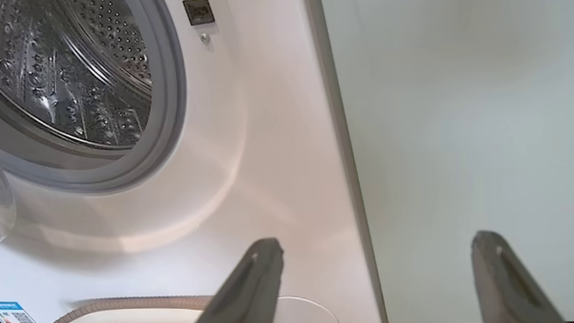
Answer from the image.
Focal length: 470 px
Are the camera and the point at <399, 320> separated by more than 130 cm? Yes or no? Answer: no
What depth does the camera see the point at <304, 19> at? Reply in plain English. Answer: Roughly 37.8 cm.
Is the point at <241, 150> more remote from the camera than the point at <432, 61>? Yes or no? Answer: yes
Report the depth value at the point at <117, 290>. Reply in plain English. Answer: Somewhere near 64.2 cm.
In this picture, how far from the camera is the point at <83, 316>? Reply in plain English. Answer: It's about 64.9 cm away.
